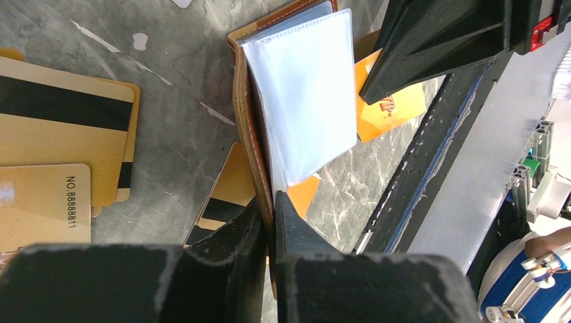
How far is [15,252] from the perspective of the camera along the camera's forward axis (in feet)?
0.38

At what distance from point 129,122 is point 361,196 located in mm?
211

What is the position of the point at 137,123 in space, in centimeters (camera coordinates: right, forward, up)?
(-6.7, 13.1, 1.8)

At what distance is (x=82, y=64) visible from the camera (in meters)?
0.11

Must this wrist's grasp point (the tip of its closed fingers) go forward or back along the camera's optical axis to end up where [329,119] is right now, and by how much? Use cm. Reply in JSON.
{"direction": "forward", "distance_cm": 3.7}

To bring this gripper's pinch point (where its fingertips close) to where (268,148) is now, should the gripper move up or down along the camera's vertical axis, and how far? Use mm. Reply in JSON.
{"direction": "up", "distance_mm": 24}

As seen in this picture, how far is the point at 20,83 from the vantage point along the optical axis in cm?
10.0

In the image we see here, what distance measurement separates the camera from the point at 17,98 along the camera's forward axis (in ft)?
0.33

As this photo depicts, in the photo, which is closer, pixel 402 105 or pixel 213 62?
pixel 213 62

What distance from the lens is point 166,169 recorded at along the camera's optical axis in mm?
147

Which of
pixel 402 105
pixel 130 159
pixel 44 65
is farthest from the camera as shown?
pixel 402 105

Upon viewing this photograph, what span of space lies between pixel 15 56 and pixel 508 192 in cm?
96.5

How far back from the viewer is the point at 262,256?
11.0 centimetres

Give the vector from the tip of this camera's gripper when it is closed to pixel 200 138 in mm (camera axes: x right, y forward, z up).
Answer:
(-38, 4, 31)

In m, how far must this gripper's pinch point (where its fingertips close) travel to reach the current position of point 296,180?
0.04

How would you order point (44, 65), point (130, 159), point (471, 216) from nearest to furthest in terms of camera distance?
point (44, 65) → point (130, 159) → point (471, 216)

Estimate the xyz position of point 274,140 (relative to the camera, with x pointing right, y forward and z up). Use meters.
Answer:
(-0.006, 0.166, 0.013)

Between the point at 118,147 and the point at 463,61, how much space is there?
0.616 ft

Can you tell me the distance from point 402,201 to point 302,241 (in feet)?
0.92

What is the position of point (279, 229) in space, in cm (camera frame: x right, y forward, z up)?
(-0.2, 9.3, -2.1)

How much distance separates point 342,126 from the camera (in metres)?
0.20

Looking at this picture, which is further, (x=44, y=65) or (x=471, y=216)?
(x=471, y=216)

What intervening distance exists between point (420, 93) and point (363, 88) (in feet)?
0.17

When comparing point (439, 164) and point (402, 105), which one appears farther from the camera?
point (439, 164)

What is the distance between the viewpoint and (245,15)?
0.15 metres

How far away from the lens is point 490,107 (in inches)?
16.43

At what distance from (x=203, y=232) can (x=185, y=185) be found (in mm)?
34
